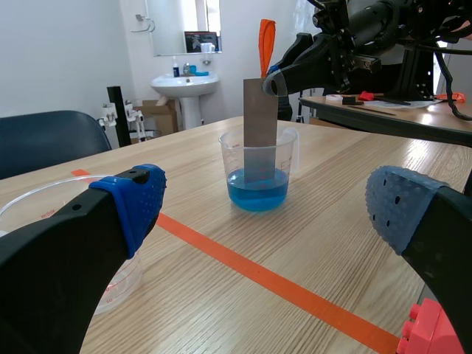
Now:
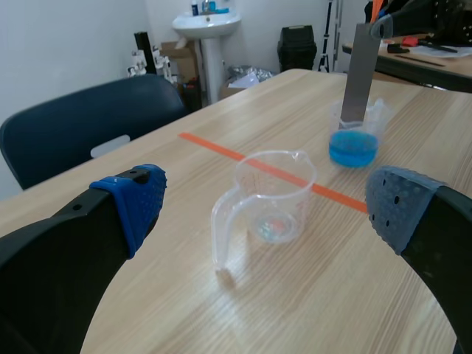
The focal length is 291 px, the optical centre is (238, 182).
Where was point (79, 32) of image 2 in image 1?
[54, 84]
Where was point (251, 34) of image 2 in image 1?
[229, 95]
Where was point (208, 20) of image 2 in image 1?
[187, 81]
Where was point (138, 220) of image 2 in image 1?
on the gripper
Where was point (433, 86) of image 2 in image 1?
[383, 134]
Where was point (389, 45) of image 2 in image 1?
[344, 98]
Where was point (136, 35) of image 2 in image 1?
[108, 88]
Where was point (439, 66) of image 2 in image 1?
[390, 115]
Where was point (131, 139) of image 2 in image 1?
hidden
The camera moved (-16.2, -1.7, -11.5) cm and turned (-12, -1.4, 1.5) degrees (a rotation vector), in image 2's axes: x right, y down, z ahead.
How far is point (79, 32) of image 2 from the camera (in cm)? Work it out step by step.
Same point in image 1: (54, 84)
Lens distortion: small
Without the rotation = (54, 84) rotated by (12, 1.4, -1.5) degrees = (43, 18)
Shift in x = 43 - 79 = -36 px
Pixels from centre = 43 - 238 = -195 px
Depth = (focal length * move right - pixels from centre * move ahead) / shift = (291 * (-16.2) - (-195) * (-11.5)) / (-36) = (-4714.2 - 2242.5) / (-36) = -6956.7 / (-36) = 193.2 cm
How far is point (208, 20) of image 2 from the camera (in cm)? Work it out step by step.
Same point in image 1: (187, 81)
Lens distortion: small
Without the rotation = (187, 81) rotated by (12, 1.4, -1.5) degrees = (186, 8)
Shift in x = 186 - 208 = -22 px
Pixels from centre = 186 - 238 = -52 px
Depth = (focal length * move right - pixels from centre * move ahead) / shift = (291 * (-16.2) - (-52) * (-11.5)) / (-22) = (-4714.2 - 598) / (-22) = -5312.2 / (-22) = 241.5 cm
